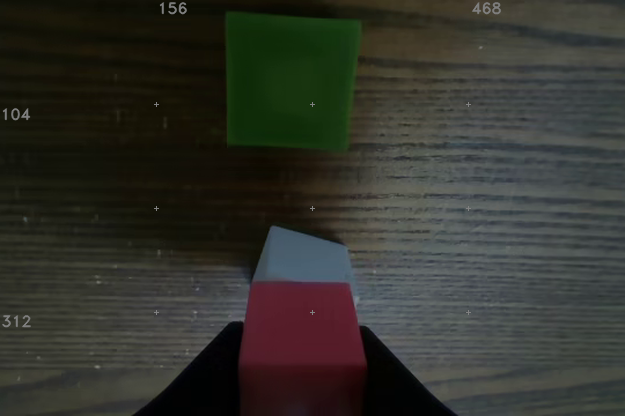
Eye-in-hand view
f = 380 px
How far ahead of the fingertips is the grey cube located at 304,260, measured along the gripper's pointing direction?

0.021 m.

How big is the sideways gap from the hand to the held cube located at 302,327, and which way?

0.002 m right.

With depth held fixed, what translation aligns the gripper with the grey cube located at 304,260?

0.002 m right; 0.013 m up.

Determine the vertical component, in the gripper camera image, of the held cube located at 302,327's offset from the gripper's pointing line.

0.016 m up.

